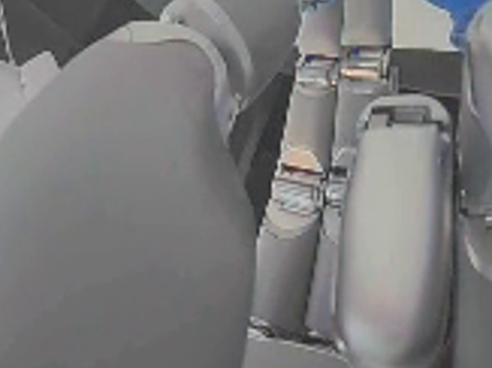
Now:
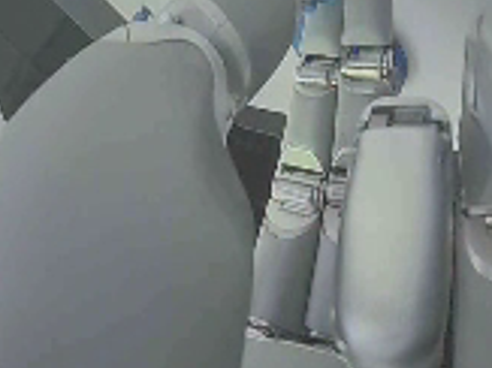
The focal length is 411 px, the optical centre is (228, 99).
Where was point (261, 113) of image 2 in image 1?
hidden
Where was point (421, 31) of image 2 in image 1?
out of view
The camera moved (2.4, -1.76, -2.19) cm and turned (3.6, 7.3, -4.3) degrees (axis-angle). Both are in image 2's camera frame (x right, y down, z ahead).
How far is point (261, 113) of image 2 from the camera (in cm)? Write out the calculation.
Same point in image 1: hidden, so can't triangulate
Depth ≈ 36.2 cm
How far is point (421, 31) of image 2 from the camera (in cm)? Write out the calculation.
Same point in image 1: out of view, so can't triangulate
Depth ≈ 15.7 cm
